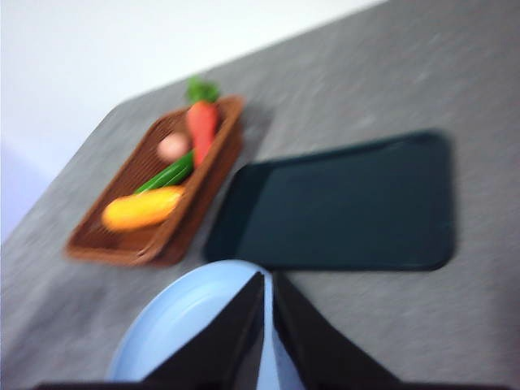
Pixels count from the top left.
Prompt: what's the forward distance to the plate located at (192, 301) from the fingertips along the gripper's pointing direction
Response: The forward distance from the fingertips along the approach axis to the plate is 8.5 inches.

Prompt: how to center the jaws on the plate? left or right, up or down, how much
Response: Getting the TCP in line with the plate takes 3.1 inches to the left and 6.8 inches down.

